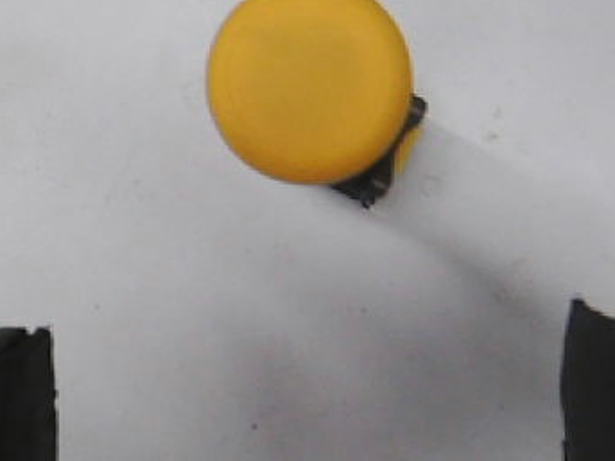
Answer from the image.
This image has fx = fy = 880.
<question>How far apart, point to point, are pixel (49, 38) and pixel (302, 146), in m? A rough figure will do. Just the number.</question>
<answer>0.12</answer>
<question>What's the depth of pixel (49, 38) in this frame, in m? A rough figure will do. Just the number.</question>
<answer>0.24</answer>
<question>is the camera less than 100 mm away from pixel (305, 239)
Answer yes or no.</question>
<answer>no</answer>
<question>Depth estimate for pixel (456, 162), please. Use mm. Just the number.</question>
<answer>230</answer>
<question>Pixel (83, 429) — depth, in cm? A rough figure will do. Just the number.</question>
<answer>24</answer>
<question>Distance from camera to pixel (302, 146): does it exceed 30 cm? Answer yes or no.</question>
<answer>no</answer>
